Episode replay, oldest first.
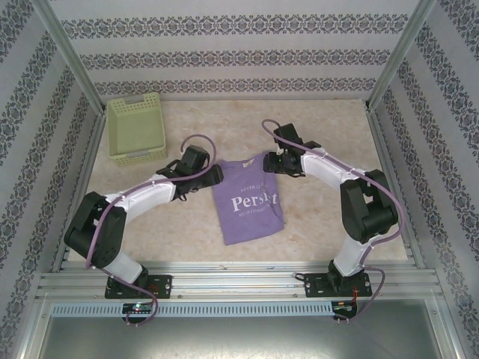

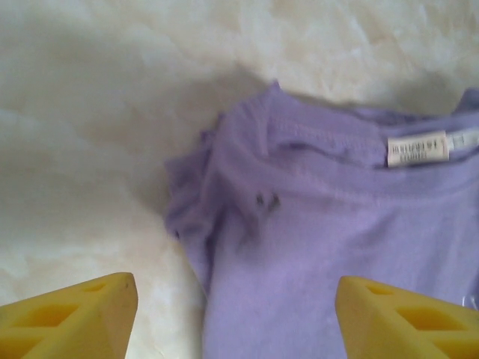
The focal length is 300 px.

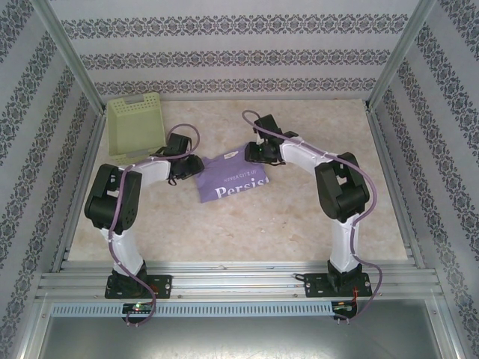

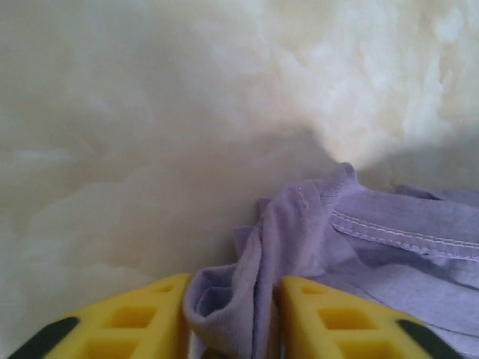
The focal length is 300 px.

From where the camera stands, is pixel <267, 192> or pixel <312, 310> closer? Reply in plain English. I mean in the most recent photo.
pixel <312, 310>
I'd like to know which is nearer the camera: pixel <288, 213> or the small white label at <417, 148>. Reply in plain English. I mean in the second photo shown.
It looks like pixel <288, 213> is nearer.
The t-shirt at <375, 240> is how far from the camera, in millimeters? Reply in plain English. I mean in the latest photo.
Close to 115 millimeters.
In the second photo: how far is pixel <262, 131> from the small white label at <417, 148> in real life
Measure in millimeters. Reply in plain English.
roughly 100 millimeters
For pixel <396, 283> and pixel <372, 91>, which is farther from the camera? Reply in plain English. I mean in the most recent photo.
It would be pixel <372, 91>.
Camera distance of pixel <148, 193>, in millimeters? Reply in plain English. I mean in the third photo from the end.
Depth: 160 millimeters.
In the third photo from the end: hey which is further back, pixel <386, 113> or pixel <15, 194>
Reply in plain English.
Pixel <386, 113>.
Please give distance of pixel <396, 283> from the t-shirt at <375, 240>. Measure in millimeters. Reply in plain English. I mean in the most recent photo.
Looks like 17 millimeters.
